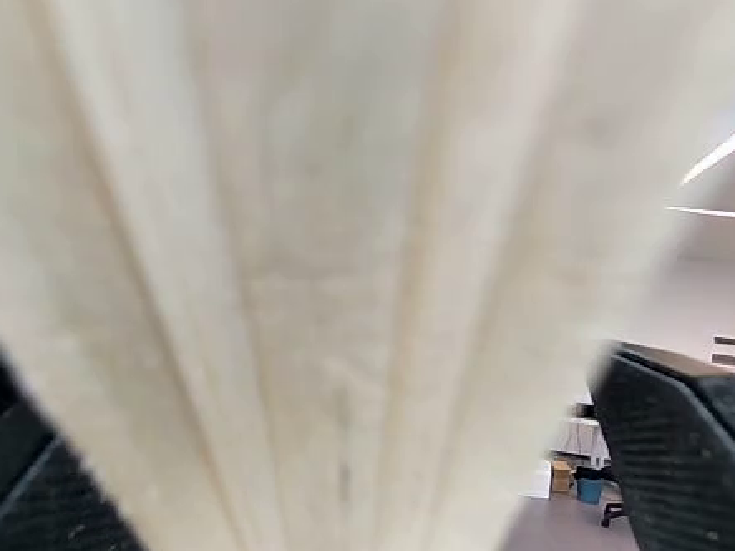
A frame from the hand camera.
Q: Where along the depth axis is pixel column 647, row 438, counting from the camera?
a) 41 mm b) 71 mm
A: b) 71 mm
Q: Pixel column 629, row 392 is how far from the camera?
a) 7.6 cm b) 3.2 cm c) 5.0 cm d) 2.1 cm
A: a) 7.6 cm
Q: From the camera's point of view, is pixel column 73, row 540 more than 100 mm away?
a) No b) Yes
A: a) No
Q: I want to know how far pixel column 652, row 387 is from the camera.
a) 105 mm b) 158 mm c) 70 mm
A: c) 70 mm
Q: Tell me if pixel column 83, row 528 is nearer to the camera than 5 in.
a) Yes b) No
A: a) Yes
